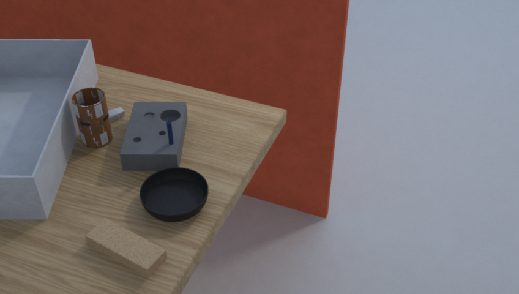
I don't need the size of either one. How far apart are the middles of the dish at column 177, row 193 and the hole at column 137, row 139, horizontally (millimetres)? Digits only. 123
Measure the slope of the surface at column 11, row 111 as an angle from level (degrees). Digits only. 0
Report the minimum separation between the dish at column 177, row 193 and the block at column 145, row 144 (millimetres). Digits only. 14
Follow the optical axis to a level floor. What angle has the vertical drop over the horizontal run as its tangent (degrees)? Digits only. 40
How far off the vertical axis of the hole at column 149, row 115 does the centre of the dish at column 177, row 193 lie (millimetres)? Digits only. 177
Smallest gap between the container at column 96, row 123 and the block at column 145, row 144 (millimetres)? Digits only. 32
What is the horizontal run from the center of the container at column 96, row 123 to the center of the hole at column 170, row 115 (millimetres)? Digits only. 127
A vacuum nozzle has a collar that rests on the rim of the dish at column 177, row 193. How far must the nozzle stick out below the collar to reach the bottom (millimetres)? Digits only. 20
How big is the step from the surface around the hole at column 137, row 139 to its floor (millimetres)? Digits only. 6
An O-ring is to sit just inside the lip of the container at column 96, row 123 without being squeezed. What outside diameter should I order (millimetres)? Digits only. 50
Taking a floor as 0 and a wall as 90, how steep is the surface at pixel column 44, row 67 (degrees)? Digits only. 90
